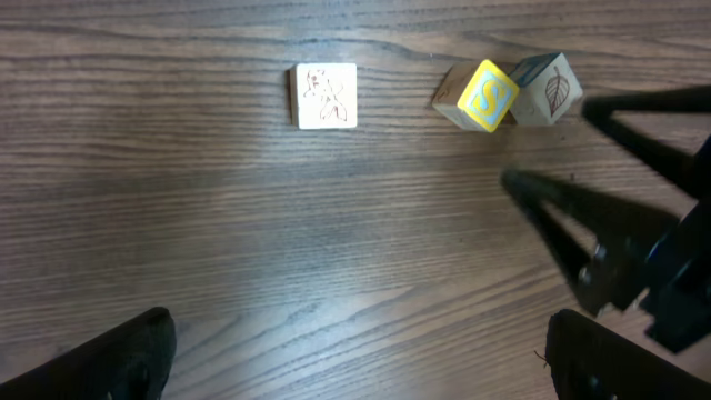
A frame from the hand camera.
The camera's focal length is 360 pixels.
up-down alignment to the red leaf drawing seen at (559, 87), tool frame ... up by 4 centimetres
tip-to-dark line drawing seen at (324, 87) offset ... left by 1 centimetre, up by 5 centimetres and forward by 11 centimetres
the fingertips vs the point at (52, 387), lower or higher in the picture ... higher
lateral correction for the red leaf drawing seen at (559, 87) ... right
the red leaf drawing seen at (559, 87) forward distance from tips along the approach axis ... 15 centimetres
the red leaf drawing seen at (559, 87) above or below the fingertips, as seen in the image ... above
